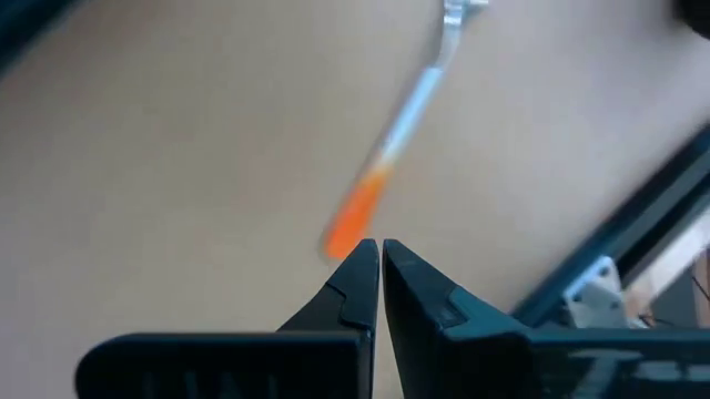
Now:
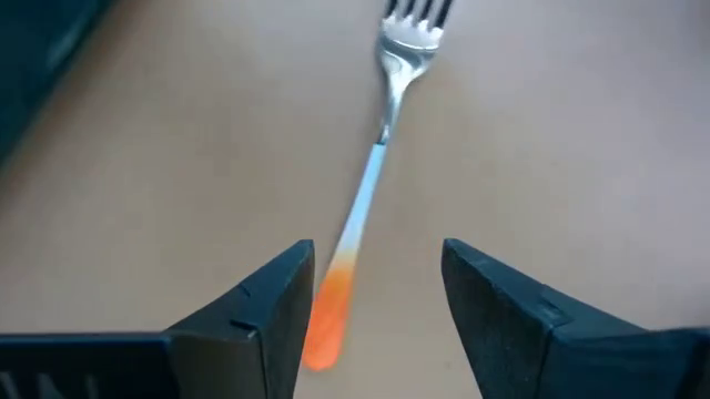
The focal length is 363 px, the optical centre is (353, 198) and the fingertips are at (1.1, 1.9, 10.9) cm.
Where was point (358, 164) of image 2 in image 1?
[408, 78]
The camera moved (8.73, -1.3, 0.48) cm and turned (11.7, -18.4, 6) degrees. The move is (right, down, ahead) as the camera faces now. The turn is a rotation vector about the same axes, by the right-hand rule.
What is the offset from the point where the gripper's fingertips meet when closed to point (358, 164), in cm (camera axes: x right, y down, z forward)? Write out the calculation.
In image 1: (408, 78)
Lens distortion: small
Corrected for the turn = (408, 78) rotated by (-11.7, 18.4, -6) degrees = (522, 137)
Shift in x = 522 - 358 = 164 px
Pixels from centre = 522 - 353 = 169 px
Depth = (focal length · move right - pixels from centre · move ahead) / shift = (363 · 8.73 - 169 · 0.48) / 164 = (3168.99 - 81.12) / 164 = 3087.87 / 164 = 18.8 cm
Right of the camera = (x - centre x) · depth / focal length = (358 - 353) · 18.8 / 363 = 0.3 cm
Down from the camera = (y - centre y) · depth / focal length = (164 - 198) · 18.8 / 363 = -1.8 cm
Offset = (right, down, depth) - fingertips = (0.3, -1.8, 18.8) - (1.1, 1.9, 10.9) = (-0.8, -3.7, 7.9) cm
Between the fingers? no
